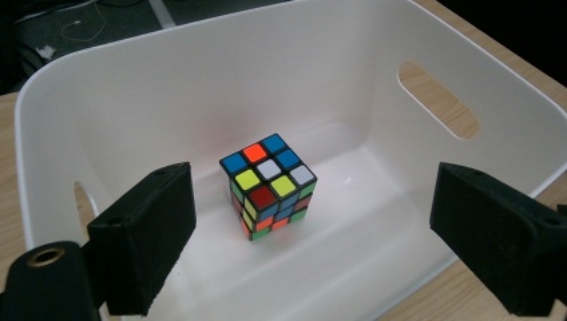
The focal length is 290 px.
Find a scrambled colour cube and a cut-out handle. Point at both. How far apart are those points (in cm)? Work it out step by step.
Scrambled colour cube: at (272, 181), depth ~ 21.9 cm
Cut-out handle: at (432, 95), depth ~ 38.1 cm
Gap across the image ~ 23.0 cm
Depth gap = 38.1 - 21.9 = 16.2 cm
Distance = sqrt(gap across the image**2 + depth gap**2) = sqrt(23.0**2 + 16.2**2) = 28.1 cm
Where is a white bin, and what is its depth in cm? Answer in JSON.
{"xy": [170, 96], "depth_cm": 20.3}
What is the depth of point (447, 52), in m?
0.209
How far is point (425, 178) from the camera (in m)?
0.266
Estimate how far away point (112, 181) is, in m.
0.211
